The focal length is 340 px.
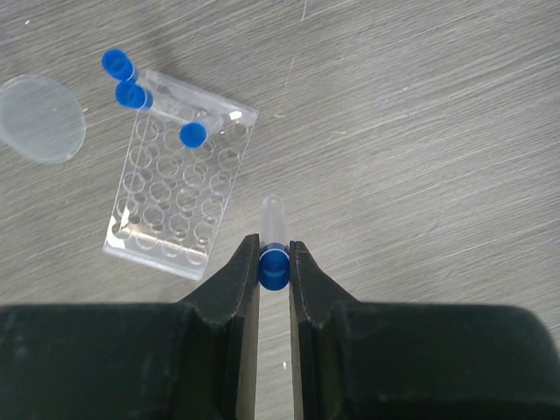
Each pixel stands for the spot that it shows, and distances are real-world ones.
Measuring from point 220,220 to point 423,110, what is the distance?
0.599ft

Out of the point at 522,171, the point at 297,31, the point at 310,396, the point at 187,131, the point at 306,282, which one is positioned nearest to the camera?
the point at 310,396

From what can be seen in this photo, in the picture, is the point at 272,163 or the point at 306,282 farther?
the point at 272,163

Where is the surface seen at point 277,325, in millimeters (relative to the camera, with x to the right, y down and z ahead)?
(-3, 108, 317)

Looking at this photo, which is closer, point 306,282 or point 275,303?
point 306,282

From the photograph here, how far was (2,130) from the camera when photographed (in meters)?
0.252

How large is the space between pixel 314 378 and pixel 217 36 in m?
0.243

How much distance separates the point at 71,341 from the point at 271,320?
0.296 meters

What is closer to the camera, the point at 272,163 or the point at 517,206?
the point at 272,163

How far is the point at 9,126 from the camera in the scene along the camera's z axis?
9.90 inches

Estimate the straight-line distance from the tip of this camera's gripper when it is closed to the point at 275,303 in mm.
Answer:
174

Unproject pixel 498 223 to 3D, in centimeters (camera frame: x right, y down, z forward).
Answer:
(19.0, 1.2, 29.8)

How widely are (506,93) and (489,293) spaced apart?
180 millimetres

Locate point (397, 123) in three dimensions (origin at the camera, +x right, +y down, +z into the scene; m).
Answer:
(0.091, -0.067, 0.267)

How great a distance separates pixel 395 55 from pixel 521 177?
0.150 meters

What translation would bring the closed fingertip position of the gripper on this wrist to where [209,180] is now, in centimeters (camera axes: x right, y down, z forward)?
(-5.4, -4.1, 12.3)

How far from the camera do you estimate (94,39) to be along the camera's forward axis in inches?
9.36

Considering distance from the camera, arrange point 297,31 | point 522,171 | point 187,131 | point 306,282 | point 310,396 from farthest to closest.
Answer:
point 522,171
point 297,31
point 187,131
point 306,282
point 310,396

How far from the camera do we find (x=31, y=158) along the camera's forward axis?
259 mm

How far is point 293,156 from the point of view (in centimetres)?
27.0

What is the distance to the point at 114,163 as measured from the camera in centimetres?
26.4

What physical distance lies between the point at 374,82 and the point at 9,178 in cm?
29.0

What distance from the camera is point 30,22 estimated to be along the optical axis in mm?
233

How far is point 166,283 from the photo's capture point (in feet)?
0.976

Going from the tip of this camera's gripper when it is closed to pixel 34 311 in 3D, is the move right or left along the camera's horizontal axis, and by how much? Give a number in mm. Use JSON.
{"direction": "left", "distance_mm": 22}

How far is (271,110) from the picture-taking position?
10.20 inches

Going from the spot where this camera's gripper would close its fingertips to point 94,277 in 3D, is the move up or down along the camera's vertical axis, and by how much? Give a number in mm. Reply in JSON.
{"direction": "down", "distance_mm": 41}
